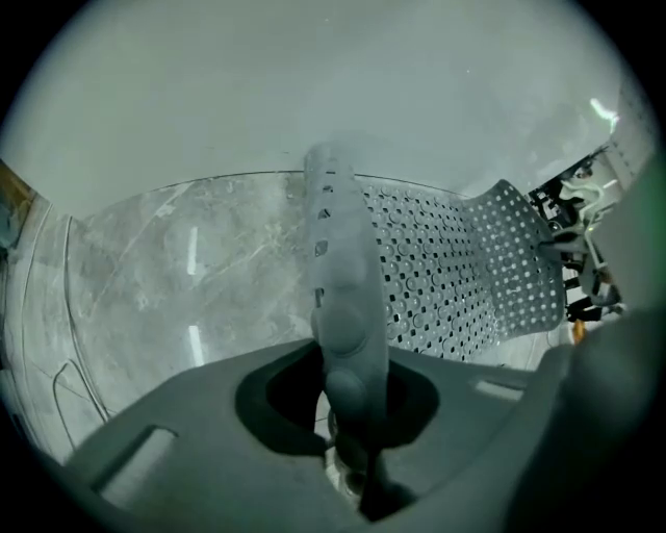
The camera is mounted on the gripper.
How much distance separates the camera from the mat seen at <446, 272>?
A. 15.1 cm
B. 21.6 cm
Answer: B
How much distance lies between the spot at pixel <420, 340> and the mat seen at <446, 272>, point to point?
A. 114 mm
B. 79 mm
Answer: A
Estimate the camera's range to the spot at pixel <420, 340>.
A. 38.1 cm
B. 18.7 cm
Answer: B
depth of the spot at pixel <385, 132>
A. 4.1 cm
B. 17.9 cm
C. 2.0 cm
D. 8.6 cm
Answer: B
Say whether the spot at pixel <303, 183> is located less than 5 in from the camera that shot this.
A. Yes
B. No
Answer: B
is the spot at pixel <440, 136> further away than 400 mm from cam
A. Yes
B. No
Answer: B
